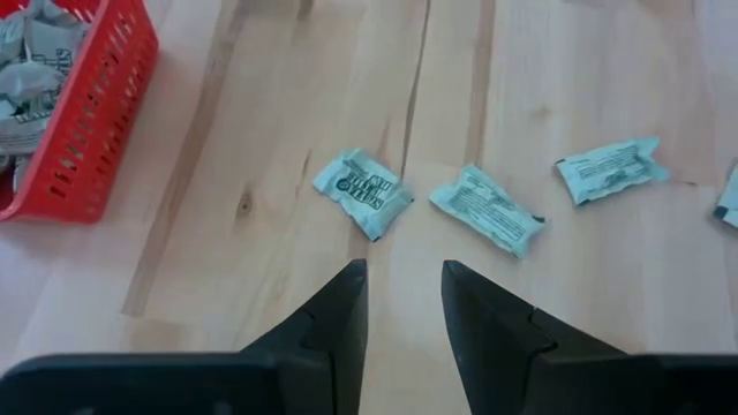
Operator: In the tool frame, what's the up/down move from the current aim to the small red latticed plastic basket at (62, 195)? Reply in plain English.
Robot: Looks like 3 millimetres up.
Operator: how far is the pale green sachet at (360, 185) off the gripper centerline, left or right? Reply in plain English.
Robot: Estimate: 17 millimetres left.
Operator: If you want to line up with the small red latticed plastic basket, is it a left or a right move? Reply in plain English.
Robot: Should be left.
